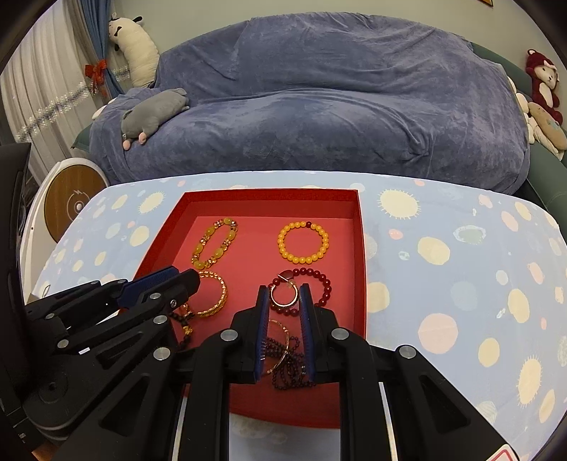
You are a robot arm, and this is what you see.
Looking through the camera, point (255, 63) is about 925 millimetres away.
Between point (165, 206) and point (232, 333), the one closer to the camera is point (232, 333).
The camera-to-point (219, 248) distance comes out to 275 millimetres.
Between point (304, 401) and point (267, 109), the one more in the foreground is point (304, 401).
